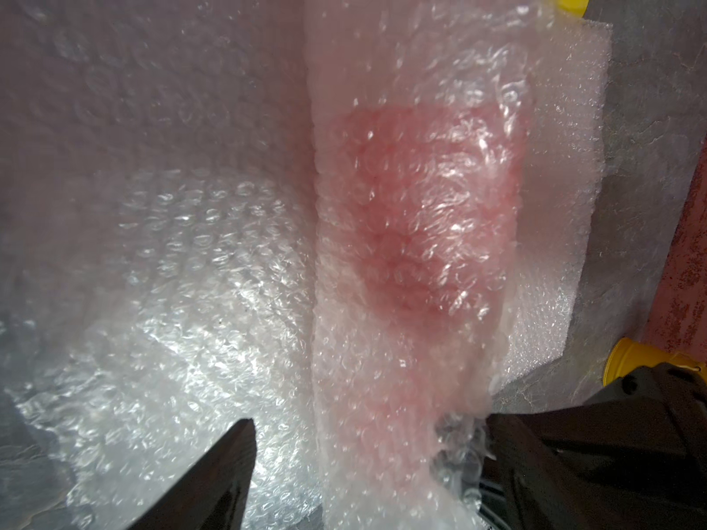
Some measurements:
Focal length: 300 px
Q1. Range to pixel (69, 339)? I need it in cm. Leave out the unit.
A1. 13.1

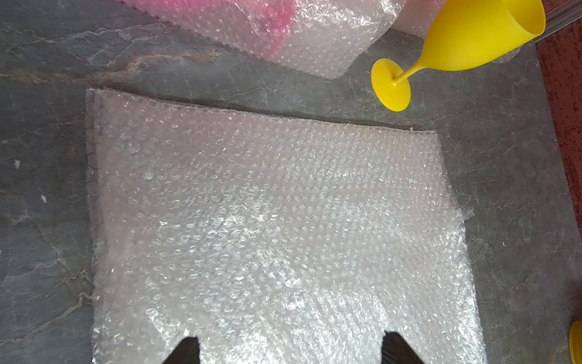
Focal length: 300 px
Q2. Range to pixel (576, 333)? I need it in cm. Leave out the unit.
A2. 49.7

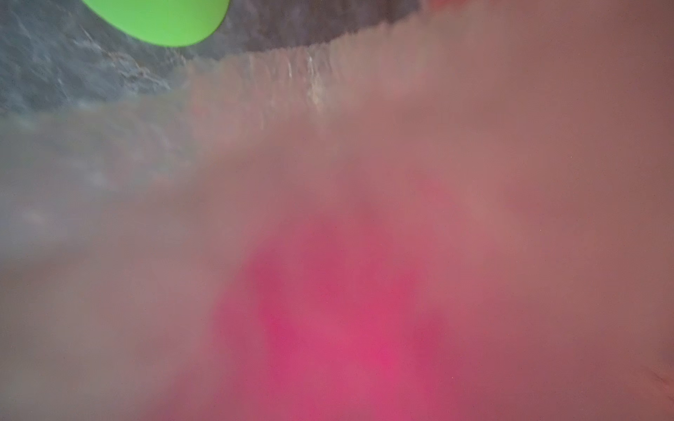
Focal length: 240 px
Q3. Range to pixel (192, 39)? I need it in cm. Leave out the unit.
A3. 13.1

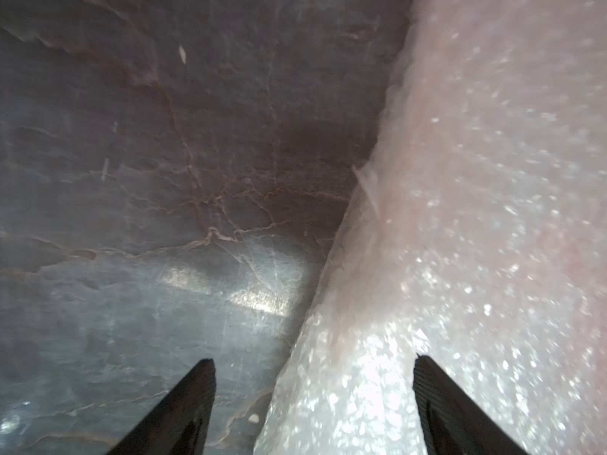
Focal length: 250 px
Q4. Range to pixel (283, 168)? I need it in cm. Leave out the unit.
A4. 12.2

